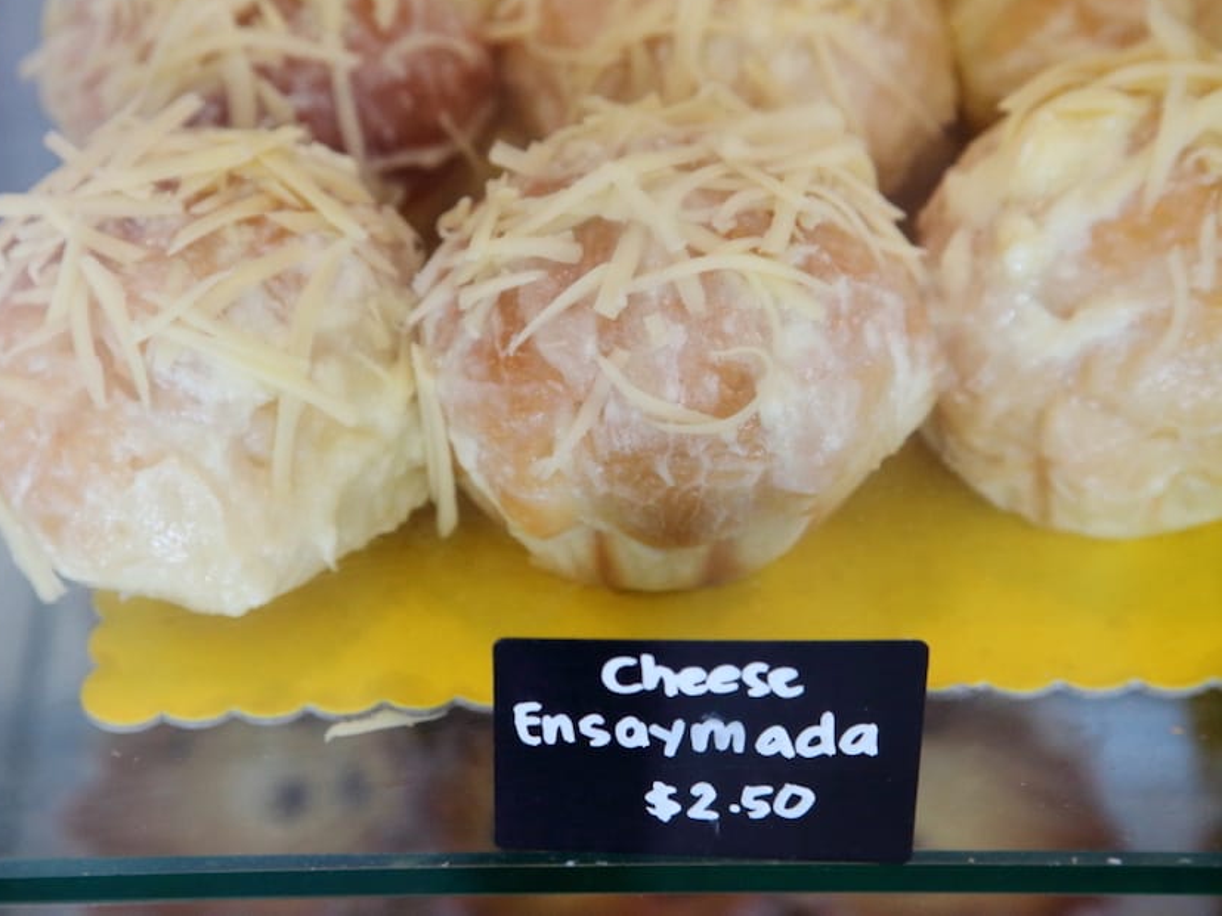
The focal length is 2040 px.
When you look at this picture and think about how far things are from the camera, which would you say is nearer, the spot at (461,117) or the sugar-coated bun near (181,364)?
sugar-coated bun near (181,364)
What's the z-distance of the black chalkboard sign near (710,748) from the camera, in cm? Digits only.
32.4
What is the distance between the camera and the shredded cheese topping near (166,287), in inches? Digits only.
14.2
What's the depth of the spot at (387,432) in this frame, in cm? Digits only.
37.3
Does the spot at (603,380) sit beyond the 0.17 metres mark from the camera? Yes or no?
Yes
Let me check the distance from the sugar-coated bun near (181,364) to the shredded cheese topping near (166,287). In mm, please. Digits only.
15
